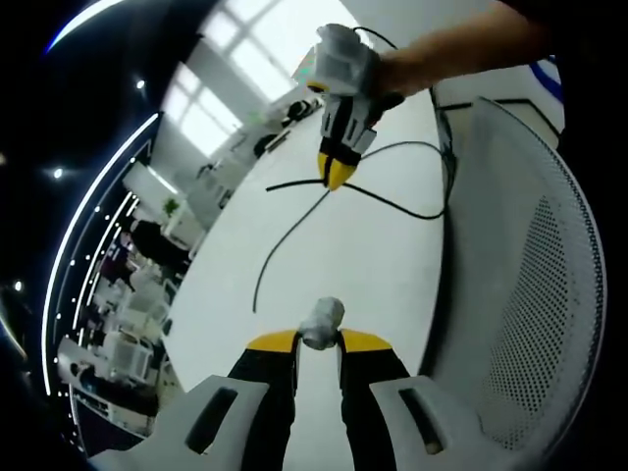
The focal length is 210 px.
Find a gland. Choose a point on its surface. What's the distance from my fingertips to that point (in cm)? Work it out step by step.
Where the fingertips would meet: at (322, 334), depth ~ 11.6 cm
Gland: at (322, 322), depth ~ 11.0 cm
Forward = object depth - fingertip depth = 11.0 - 11.6 = -0.6 cm
Right of the fingertips ~ -0.1 cm
Down from the fingertips ~ -1.1 cm
Distance = sqrt(forward**2 + right**2 + down**2) = sqrt((-0.6)**2 + (-0.1)**2 + (-1.1)**2) = 1.3 cm
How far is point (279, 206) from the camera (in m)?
0.745
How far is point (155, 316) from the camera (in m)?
1.806
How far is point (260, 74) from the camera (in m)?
1.935
